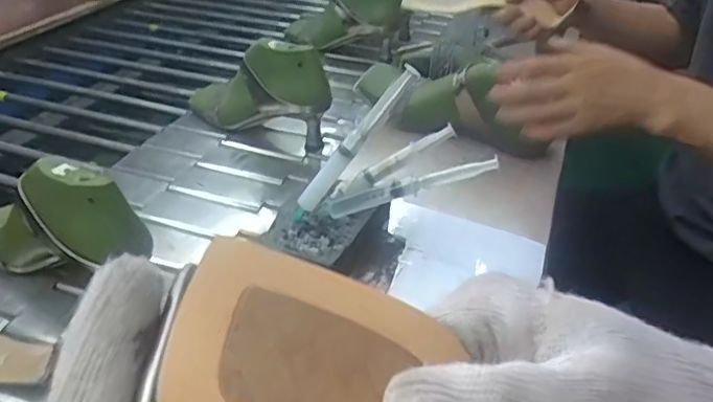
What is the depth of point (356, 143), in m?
0.51
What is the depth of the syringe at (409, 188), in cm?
54.3
